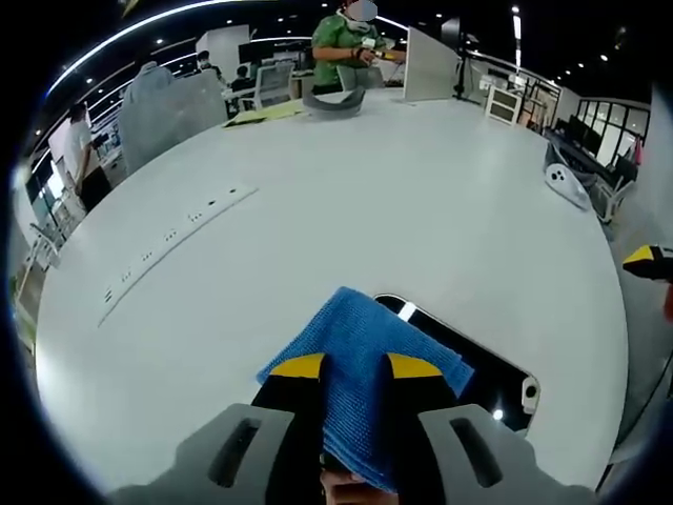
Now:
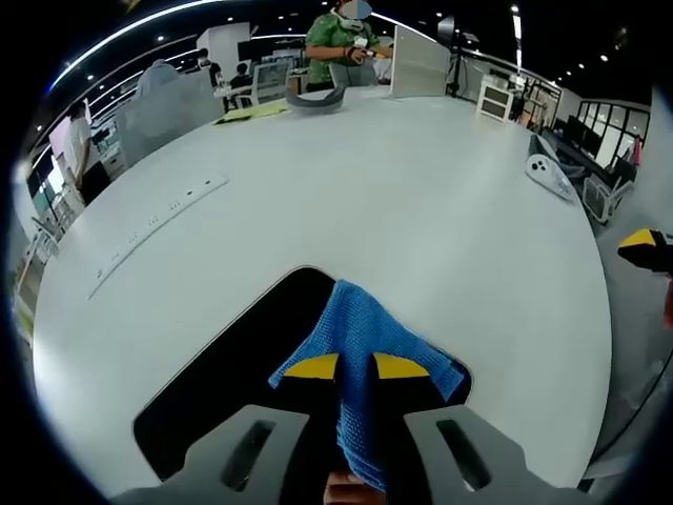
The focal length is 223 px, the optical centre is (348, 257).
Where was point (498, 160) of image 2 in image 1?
[519, 169]
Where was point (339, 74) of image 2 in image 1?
[346, 76]
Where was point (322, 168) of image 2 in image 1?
[362, 179]
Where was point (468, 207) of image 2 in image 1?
[507, 222]
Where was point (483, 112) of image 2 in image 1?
[491, 115]
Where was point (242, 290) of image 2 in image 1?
hidden
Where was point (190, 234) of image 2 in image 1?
[223, 252]
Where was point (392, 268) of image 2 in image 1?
[458, 290]
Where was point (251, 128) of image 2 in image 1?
[268, 132]
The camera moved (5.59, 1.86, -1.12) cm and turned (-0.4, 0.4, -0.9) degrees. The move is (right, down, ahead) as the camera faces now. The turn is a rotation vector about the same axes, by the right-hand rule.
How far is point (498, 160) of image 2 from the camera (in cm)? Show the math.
Match in image 1: (519, 169)
Lens distortion: too large to triangulate
Estimated depth ≈ 38.0 cm
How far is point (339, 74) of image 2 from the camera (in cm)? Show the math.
Match in image 1: (346, 76)
Lens distortion: too large to triangulate
Estimated depth ≈ 102.1 cm
